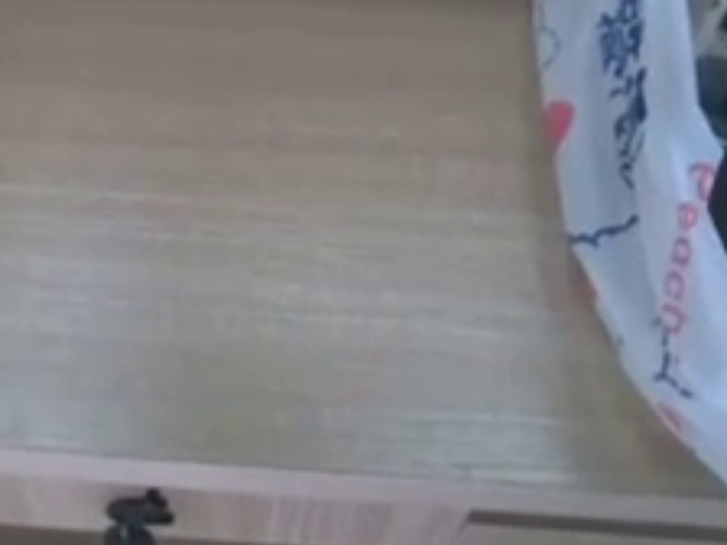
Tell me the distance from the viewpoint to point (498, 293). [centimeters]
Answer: 47.9 centimeters or so.
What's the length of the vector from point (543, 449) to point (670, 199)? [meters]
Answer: Looks like 0.107 meters.
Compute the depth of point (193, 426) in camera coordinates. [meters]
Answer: That's 0.426 meters.
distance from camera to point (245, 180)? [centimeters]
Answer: Somewhere near 49.2 centimeters.
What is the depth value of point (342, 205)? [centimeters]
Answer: Around 49.3 centimeters.
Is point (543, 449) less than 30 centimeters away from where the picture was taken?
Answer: Nope
